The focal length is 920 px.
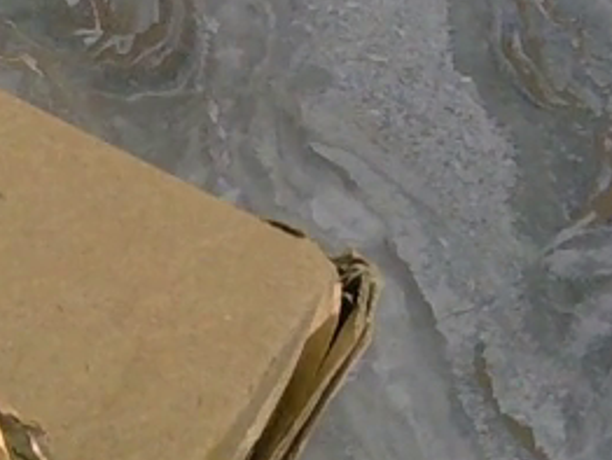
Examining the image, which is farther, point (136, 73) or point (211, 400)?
point (136, 73)

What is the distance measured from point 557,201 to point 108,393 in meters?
0.231

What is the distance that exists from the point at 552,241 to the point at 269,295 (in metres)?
0.207

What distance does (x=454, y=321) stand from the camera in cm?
28.2

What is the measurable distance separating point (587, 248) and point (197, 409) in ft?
0.736

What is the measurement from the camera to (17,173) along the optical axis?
10.6cm

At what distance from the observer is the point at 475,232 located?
0.292 metres

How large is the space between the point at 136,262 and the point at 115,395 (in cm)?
1.7

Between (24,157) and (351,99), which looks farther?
(351,99)

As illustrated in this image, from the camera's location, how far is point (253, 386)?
9.4 cm

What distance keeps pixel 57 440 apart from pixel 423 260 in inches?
8.35

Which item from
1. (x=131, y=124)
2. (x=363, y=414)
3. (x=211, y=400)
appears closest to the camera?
(x=211, y=400)

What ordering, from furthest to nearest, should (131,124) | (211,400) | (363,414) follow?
(131,124)
(363,414)
(211,400)

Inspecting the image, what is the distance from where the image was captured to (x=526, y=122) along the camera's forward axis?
30.6 cm

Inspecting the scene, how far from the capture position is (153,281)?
10.0 centimetres

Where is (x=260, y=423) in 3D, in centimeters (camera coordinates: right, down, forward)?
(-0.5, 2.1, 9.9)

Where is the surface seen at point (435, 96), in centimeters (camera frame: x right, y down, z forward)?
(4.2, -4.4, 30.8)

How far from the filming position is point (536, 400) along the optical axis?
0.276 meters

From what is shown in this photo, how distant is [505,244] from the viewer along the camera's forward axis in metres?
0.292

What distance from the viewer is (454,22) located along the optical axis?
1.043 ft

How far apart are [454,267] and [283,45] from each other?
0.094 m

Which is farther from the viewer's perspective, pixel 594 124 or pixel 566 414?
pixel 594 124

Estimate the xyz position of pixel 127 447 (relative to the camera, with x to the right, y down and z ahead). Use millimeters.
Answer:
(-17, 21, 86)
